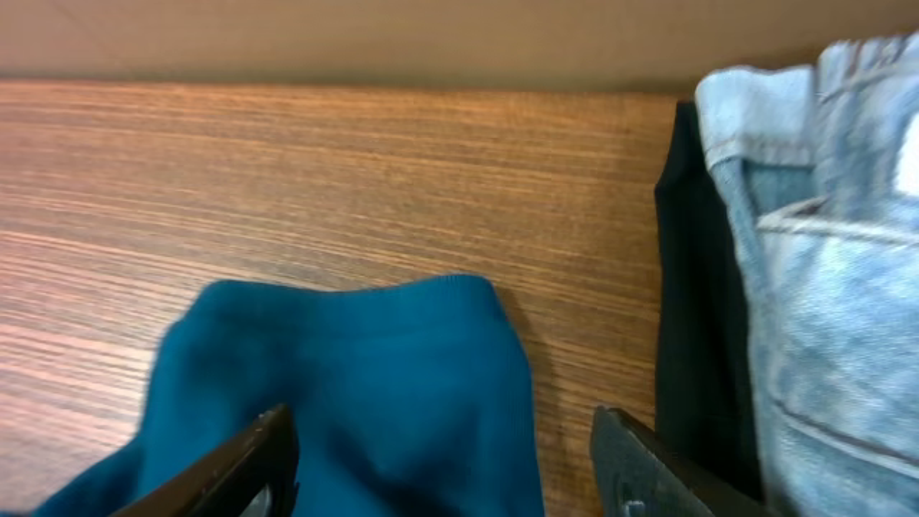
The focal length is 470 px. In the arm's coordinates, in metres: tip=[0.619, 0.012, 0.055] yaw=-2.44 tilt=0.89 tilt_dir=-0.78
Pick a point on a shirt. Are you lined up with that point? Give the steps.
Shirt: at (359, 375)
Spot straight below the gripper: (476, 448)
Gap right in the picture ≈ -0.040 m
Gap up in the picture ≈ 0.024 m
Picture right, in the arm's axes = (cos(yaw), sin(yaw)) = (cos(-2.44), sin(-2.44)) = (-0.764, -0.645)
Picture up, in the arm's axes = (-sin(yaw), cos(yaw)) = (0.645, -0.764)
Move = gap right * picture right + gap up * picture up = -0.040 * (-0.764, -0.645) + 0.024 * (0.645, -0.764) = (0.046, 0.007) m
New position = tip + move = (0.619, 0.012) + (0.046, 0.007) = (0.665, 0.019) m
Length of the move = sqrt(0.046^2 + 0.007^2) = 0.047 m
Lined up (within 0.02 m)? 0.047 >= 0.02, so no
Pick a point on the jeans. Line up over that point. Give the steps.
Jeans: at (819, 259)
Spot straight below the gripper: (476, 448)
Gap right in the picture ≈ 0.071 m
Gap up in the picture ≈ 0.028 m
Picture right, in the arm's axes = (cos(yaw), sin(yaw)) = (cos(-2.44), sin(-2.44)) = (-0.764, -0.645)
Picture up, in the arm's axes = (-sin(yaw), cos(yaw)) = (0.645, -0.764)
Move = gap right * picture right + gap up * picture up = 0.071 * (-0.764, -0.645) + 0.028 * (0.645, -0.764) = (-0.036, -0.067) m
New position = tip + move = (0.619, 0.012) + (-0.036, -0.067) = (0.583, -0.055) m
Length of the move = sqrt((-0.036)^2 + (-0.067)^2) = 0.076 m
Lined up to begin with (within 0.02 m)? 0.076 >= 0.02, so no
